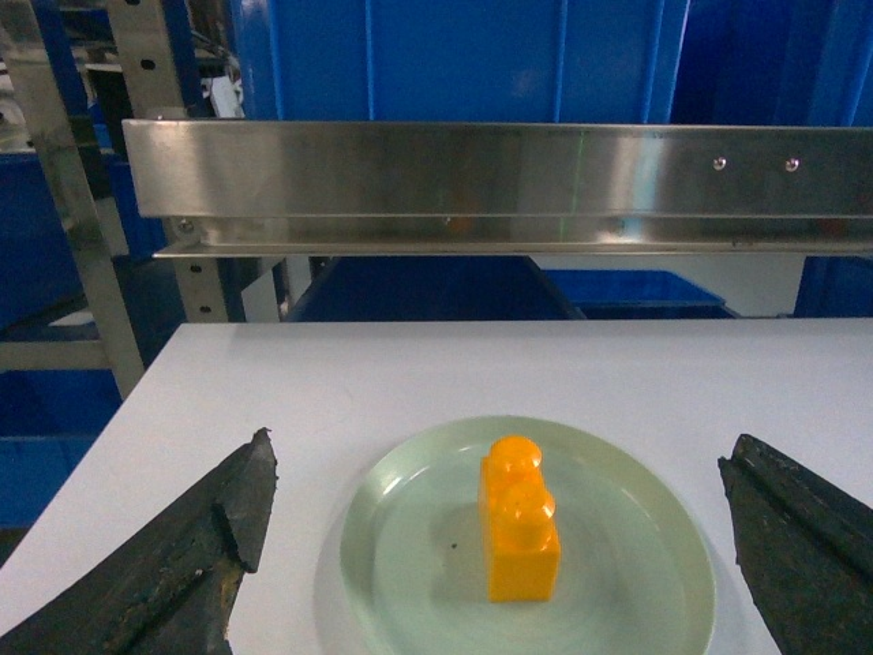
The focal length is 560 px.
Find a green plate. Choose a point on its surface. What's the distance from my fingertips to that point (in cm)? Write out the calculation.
Where the fingertips would meet: pixel (498, 466), depth ~ 10.0 cm
Green plate: pixel (641, 601), depth ~ 26.5 cm
Ahead = object depth - fingertip depth = 26.5 - 10.0 = 16.5 cm
Right of the fingertips ~ 8.3 cm
Down from the fingertips ~ 10.2 cm
Straight-line distance = sqrt(ahead**2 + right**2 + down**2) = sqrt(16.5**2 + 8.3**2 + 10.2**2) = 21.1 cm
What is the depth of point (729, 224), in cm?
45.4
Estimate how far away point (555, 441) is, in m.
0.351
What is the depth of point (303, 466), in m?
0.342
